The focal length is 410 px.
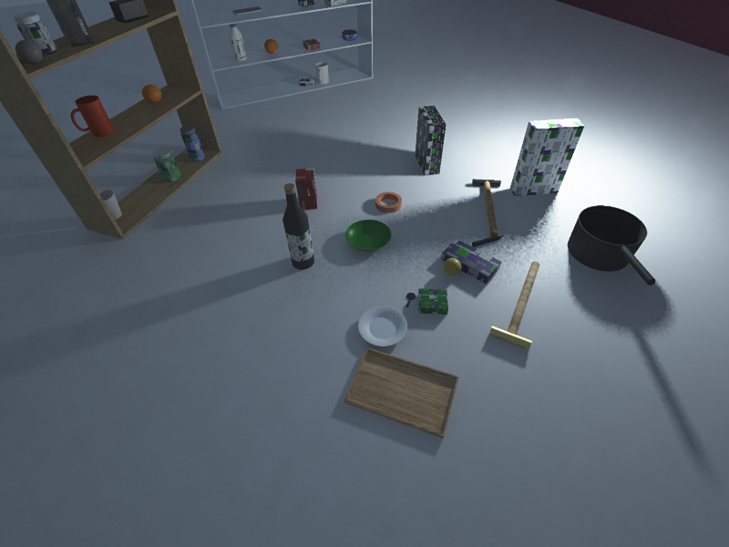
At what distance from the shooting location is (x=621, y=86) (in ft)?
7.44

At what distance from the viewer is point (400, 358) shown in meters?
1.08

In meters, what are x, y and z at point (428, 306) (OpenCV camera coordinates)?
(0.188, 0.097, 1.185)

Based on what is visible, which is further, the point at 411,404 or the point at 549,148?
the point at 549,148

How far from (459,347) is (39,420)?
108.5 cm

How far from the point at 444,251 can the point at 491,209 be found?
30.8 centimetres

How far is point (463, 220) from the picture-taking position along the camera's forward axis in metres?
1.50

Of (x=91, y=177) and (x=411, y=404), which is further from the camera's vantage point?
(x=91, y=177)

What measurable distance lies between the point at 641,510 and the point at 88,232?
6.034 feet

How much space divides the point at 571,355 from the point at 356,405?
598 mm

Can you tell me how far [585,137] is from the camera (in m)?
1.89

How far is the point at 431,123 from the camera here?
1.55 metres

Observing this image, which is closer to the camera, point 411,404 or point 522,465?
point 522,465

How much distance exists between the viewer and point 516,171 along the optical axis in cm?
155.5

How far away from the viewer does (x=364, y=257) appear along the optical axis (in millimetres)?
1372

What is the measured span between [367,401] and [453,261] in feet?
1.70

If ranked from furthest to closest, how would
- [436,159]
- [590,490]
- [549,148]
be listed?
1. [436,159]
2. [549,148]
3. [590,490]

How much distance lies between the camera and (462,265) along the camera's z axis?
1301 millimetres

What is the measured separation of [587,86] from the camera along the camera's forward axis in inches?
89.62

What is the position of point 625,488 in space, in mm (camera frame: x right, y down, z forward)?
(561, 461, 870)

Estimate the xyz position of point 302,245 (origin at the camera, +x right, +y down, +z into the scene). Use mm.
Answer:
(-195, -87, 1264)

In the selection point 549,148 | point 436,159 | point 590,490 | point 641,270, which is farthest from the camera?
point 436,159

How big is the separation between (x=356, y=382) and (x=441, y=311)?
13.00 inches
